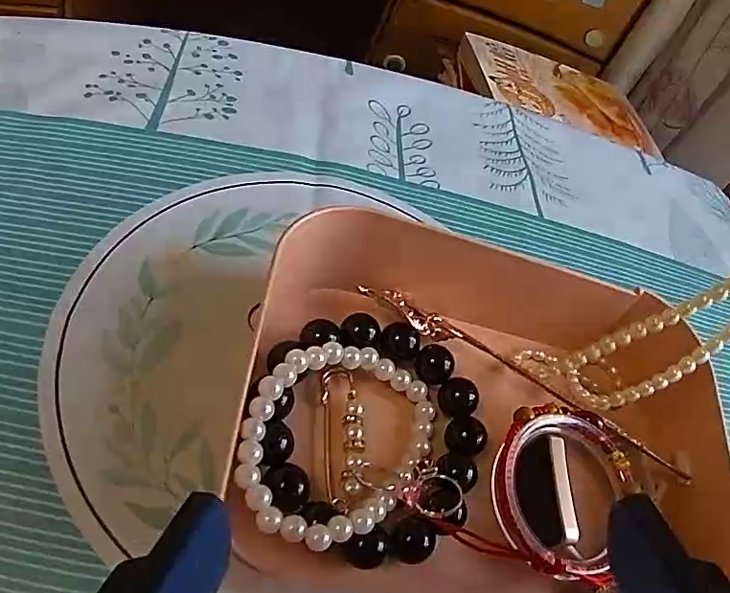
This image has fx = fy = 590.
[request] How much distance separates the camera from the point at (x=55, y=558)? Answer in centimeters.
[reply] About 14.8cm
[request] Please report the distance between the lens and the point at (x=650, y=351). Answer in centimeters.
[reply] About 23.4cm
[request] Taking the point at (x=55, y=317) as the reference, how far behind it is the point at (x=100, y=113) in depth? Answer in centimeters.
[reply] About 6.9cm
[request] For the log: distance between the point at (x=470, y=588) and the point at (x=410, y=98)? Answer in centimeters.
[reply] About 27.9cm
